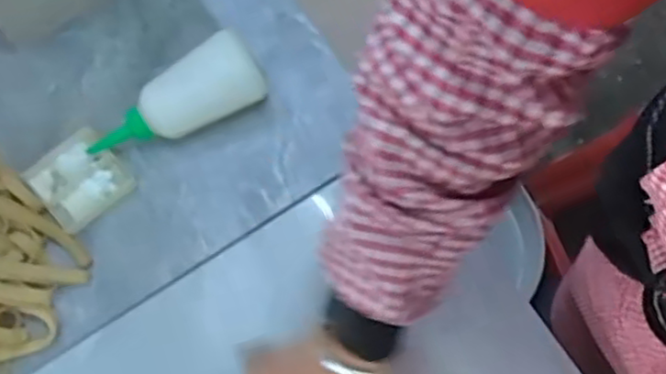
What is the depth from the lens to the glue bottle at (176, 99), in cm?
57.2
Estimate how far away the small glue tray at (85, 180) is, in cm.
57.3
